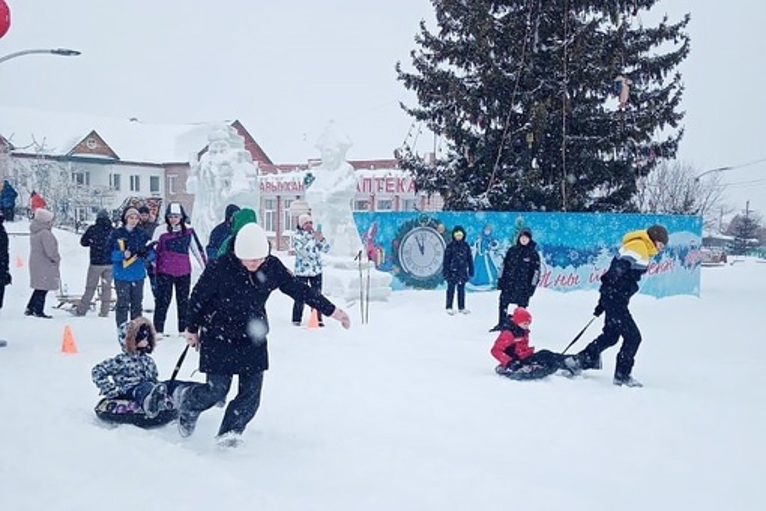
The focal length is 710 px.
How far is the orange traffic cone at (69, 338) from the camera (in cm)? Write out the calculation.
Opposite edges: (68, 325), (68, 354)
Physical size ≈ 36.2 cm
Size in the image = 354 − 325 = 29 px
Distance from the camera = focal length × physical size / size in the image = 710 × 36.2 / 29 = 886.3 cm
